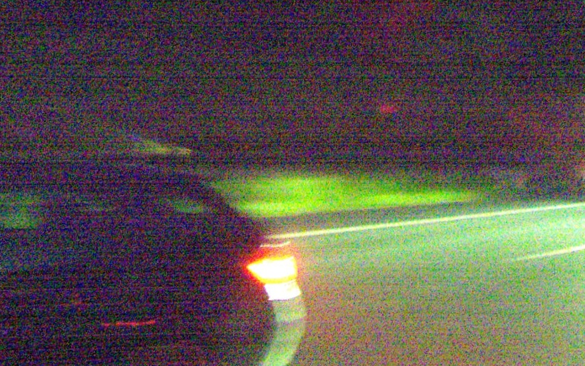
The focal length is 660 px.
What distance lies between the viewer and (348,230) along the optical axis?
39.1 ft

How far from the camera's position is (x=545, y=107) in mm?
34463

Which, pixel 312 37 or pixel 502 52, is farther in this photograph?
pixel 502 52

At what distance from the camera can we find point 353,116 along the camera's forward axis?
23.8 metres

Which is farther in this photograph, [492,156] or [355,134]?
[492,156]

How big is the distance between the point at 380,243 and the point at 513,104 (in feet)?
76.2

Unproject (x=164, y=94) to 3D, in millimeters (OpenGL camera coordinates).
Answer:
(-3803, 2553, -19874)

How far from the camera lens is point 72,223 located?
3.43 metres

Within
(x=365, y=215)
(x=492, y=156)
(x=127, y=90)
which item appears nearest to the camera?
(x=365, y=215)

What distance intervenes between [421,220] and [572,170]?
14574mm

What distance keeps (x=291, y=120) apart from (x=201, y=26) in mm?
5441

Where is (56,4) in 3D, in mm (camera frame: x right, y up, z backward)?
(-9879, 7229, -27925)

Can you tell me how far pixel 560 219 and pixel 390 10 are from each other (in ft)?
109

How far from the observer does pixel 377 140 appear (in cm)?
2312

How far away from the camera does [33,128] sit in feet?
54.4

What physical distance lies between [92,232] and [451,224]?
964cm

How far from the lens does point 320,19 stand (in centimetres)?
3004

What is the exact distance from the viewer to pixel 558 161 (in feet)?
85.3

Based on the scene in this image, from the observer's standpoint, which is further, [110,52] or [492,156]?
[492,156]

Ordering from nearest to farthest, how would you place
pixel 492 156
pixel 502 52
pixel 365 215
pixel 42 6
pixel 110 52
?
pixel 365 215
pixel 110 52
pixel 492 156
pixel 42 6
pixel 502 52

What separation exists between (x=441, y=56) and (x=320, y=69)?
8.10m

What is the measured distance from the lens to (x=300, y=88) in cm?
2369

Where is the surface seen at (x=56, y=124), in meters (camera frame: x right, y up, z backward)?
(-5.81, 1.39, -16.65)
